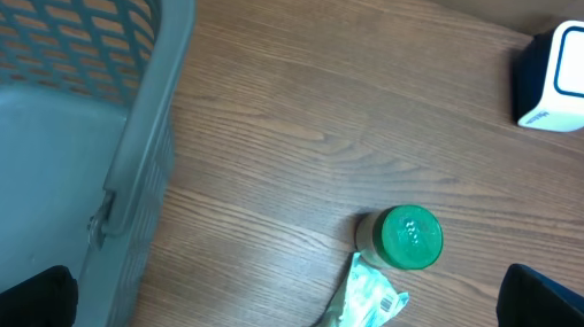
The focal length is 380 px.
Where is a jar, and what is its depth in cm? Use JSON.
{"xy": [400, 231], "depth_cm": 37.3}
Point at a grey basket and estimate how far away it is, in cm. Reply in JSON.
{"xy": [50, 29], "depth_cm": 30.7}
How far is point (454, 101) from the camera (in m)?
0.51
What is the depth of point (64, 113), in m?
0.42
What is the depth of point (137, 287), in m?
0.40
